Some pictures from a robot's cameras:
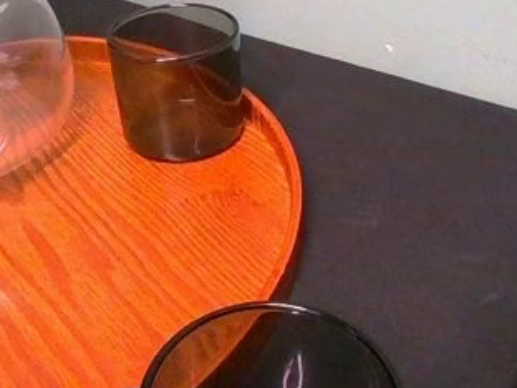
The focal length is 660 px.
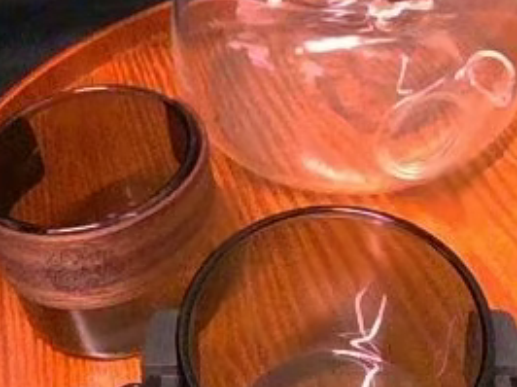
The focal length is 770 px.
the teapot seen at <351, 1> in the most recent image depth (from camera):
24.7 centimeters
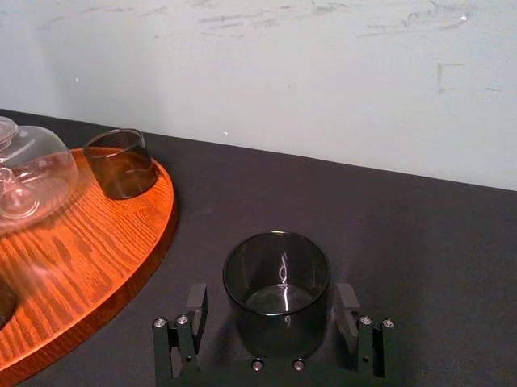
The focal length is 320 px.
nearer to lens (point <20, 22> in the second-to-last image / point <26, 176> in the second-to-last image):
Point <26, 176> in the second-to-last image
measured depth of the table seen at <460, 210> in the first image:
30.5 centimeters
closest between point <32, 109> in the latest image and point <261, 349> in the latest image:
Point <261, 349> in the latest image
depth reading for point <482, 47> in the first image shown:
38.5 centimeters
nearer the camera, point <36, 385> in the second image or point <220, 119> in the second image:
Point <36, 385> in the second image
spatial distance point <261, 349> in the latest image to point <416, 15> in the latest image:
30.6 centimeters
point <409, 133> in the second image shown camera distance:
25.8 centimeters
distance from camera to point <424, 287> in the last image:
24.0 centimeters
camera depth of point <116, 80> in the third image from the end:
33.2 centimeters
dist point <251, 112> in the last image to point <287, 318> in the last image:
30.3 centimeters
